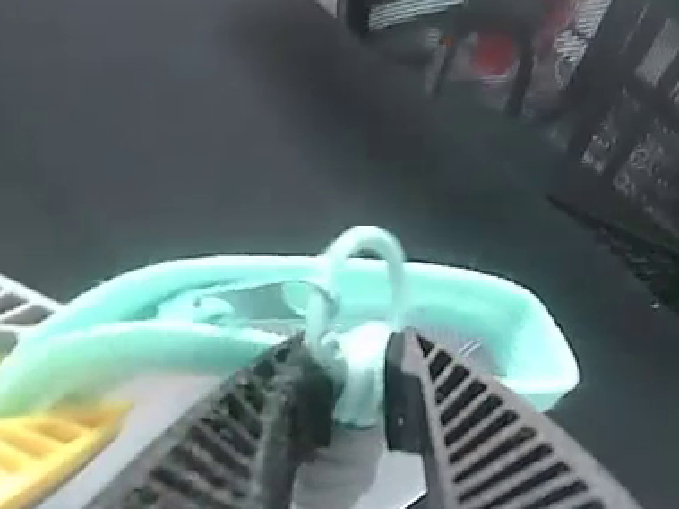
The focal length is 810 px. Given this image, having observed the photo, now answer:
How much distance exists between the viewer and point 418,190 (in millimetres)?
534

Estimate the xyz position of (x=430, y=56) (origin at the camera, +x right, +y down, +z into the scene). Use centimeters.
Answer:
(8.8, -19.1, 77.9)

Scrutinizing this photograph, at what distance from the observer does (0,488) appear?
11.5 centimetres

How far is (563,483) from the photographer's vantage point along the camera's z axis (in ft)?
0.31

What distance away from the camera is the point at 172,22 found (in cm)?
59.6

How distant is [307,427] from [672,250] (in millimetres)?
664

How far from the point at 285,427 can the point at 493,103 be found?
68.5 cm

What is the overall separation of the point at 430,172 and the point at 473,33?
0.829 feet

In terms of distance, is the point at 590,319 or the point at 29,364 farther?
the point at 590,319

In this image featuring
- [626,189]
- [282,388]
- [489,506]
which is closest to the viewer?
[489,506]

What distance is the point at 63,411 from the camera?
0.14 m

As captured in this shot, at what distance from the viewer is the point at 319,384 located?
0.13 m

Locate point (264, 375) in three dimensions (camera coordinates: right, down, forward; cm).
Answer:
(-1.1, 1.9, 12.6)

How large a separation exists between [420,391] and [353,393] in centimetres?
1.6

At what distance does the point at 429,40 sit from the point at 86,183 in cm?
41.4

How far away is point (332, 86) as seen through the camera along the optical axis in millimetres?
591

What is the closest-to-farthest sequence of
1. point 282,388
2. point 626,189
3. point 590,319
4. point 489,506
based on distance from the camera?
point 489,506
point 282,388
point 590,319
point 626,189

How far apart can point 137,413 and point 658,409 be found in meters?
0.38

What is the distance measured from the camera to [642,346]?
48.2 centimetres

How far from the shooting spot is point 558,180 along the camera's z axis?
28.53 inches

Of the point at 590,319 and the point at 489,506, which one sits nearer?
the point at 489,506

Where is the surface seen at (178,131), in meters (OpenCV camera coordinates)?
(-0.099, -0.076, 0.514)

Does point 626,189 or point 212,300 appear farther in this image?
point 626,189
